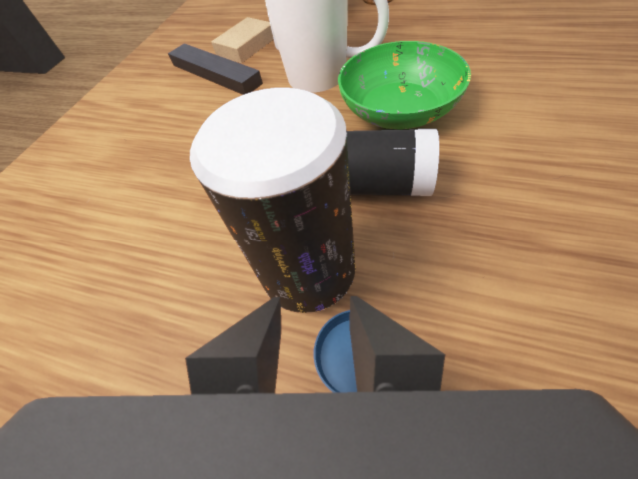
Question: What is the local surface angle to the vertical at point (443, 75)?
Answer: ~39 deg

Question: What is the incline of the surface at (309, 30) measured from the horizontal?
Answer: ~86 deg

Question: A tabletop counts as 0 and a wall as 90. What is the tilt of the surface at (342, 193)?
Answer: ~90 deg

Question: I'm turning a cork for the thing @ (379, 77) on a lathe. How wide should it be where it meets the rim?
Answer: ~10.9 centimetres

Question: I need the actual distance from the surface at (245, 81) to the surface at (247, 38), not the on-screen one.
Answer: ~8.8 centimetres

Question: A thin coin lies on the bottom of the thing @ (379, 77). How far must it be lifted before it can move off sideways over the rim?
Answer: ~3.0 centimetres

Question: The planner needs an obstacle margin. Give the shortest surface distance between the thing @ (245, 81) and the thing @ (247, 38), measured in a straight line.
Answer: ~1.6 centimetres

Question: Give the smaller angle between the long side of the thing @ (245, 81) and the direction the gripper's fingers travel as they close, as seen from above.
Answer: ~40 deg

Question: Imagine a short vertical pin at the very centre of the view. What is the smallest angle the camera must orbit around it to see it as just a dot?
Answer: ~35 deg

